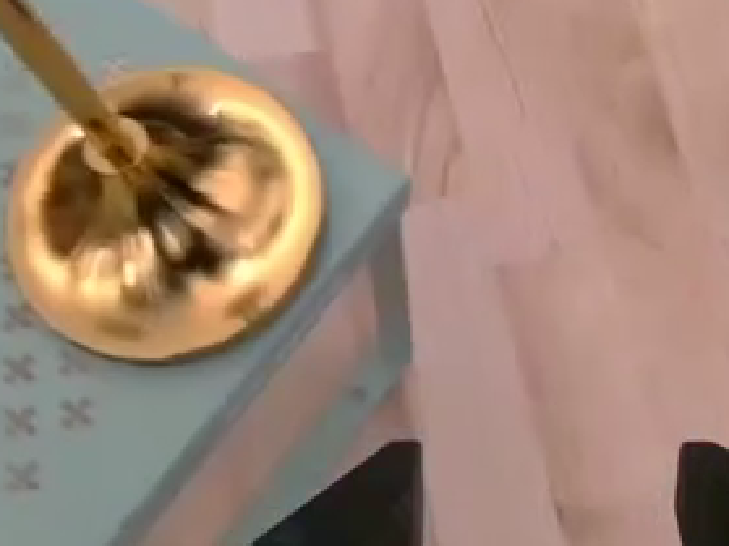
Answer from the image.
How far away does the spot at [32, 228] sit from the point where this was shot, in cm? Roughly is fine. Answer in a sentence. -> The camera sees the spot at [32, 228] at a depth of 18 cm.
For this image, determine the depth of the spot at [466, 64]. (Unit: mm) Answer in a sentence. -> The spot at [466, 64] is at a depth of 383 mm.
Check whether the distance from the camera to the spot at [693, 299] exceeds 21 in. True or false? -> False
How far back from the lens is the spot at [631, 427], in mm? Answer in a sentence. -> Along the camera's viewing axis, the spot at [631, 427] is 324 mm out.
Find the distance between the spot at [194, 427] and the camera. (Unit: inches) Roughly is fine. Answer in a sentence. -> The depth of the spot at [194, 427] is 7 in.
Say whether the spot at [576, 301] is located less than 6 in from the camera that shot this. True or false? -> False
